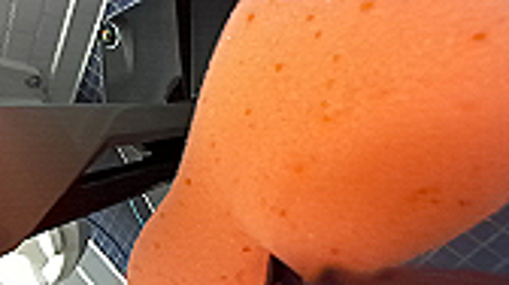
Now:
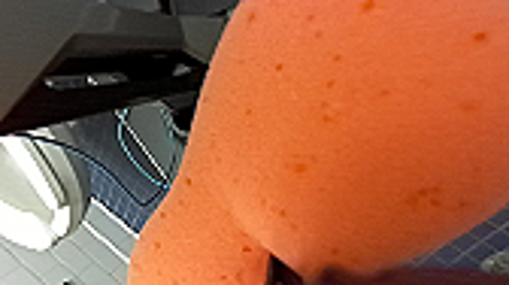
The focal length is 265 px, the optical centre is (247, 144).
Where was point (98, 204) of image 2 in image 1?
[94, 247]
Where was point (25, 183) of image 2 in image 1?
hidden
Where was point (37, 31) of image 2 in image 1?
[77, 136]
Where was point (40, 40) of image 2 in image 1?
[78, 144]
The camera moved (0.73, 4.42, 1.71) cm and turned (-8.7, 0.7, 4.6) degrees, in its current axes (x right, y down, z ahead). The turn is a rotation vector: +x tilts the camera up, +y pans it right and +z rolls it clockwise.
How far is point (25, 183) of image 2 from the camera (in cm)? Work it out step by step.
In image 1: hidden, so can't triangulate
Depth: about 63.7 cm
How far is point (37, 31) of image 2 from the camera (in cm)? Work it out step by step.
In image 1: (77, 136)
Lens distortion: small
With the camera's turn undone = (77, 136) rotated by (8.7, -0.7, -4.6) degrees = (69, 109)
Shift in y = 109 - 31 = 78 px
Pixels from centre = 109 - 144 = -35 px
Depth = (focal length * move down - pixels from centre * move ahead) / shift = (265 * 4.42 - (-35) * 1.71) / 78 = (1171.3 - (-59.85)) / 78 = 1231.15 / 78 = 15.8 cm
